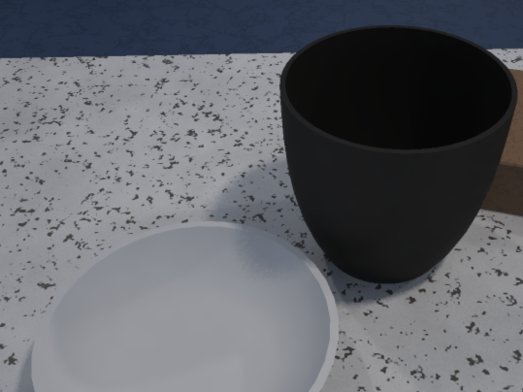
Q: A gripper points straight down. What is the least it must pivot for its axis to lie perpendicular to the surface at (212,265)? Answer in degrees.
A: 44
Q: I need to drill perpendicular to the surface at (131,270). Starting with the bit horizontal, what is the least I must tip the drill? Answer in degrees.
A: 38
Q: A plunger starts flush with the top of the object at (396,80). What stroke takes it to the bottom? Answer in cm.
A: 8
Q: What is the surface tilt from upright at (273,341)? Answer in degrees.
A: 71
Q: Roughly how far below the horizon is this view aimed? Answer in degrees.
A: 42
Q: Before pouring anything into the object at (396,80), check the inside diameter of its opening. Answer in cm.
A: 8
